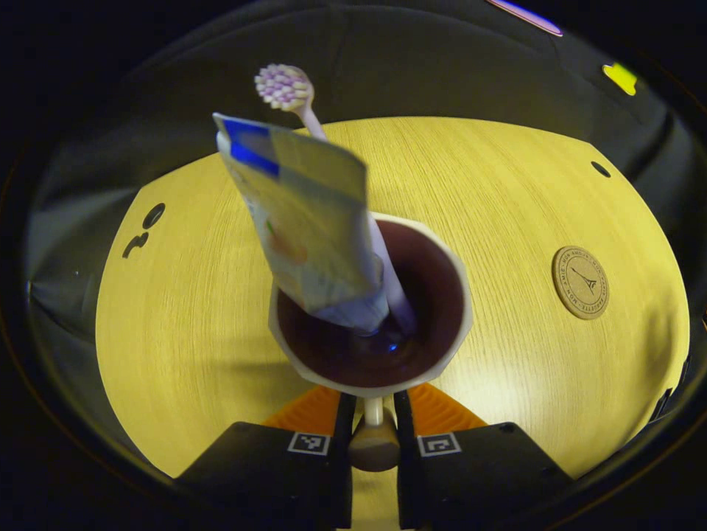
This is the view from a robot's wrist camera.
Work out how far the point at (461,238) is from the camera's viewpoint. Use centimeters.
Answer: 20.1cm
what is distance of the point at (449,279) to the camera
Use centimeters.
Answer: 9.3cm
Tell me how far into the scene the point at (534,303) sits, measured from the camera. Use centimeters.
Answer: 16.5cm
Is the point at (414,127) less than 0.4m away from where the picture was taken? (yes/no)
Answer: yes
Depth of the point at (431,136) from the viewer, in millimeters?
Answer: 273mm
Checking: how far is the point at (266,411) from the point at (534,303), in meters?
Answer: 0.258m
